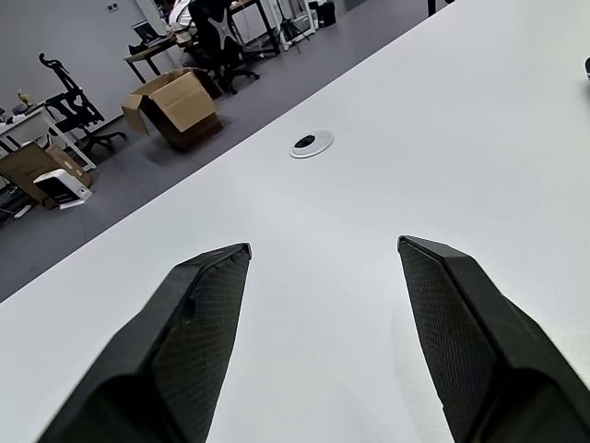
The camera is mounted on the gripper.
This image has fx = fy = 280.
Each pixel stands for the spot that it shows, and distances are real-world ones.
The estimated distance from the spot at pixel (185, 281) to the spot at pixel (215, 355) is 2.1 cm.
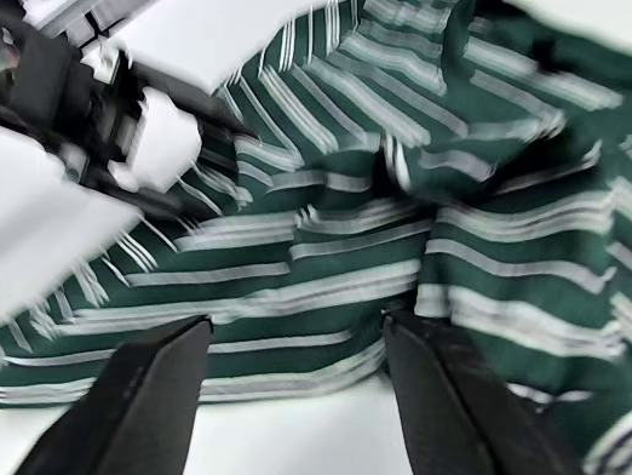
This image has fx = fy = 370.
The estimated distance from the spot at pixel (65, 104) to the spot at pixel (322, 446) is 21.7 cm.
